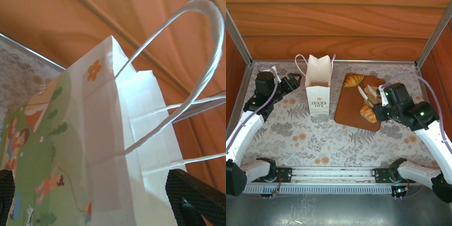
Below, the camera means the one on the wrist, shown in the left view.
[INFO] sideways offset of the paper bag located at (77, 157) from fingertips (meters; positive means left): 0.012
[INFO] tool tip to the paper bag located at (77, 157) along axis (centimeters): 8.1
